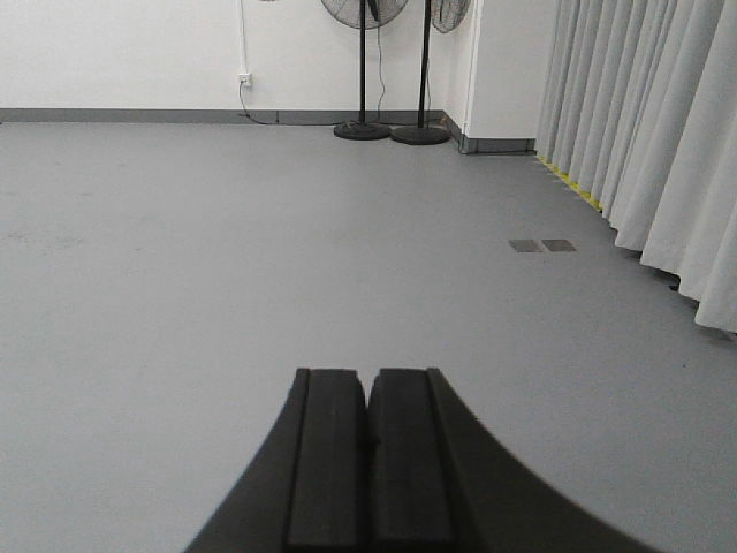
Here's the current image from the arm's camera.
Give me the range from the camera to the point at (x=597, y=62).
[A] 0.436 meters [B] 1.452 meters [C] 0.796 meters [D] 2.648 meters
D

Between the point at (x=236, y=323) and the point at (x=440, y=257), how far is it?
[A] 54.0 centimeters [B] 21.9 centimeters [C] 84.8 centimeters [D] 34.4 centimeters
C

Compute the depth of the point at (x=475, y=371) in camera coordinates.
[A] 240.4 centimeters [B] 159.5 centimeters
B

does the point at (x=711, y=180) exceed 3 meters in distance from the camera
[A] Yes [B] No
B

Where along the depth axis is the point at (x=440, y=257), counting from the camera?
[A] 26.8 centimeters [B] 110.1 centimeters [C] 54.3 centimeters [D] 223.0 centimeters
D

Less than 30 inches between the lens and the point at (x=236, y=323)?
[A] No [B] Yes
A

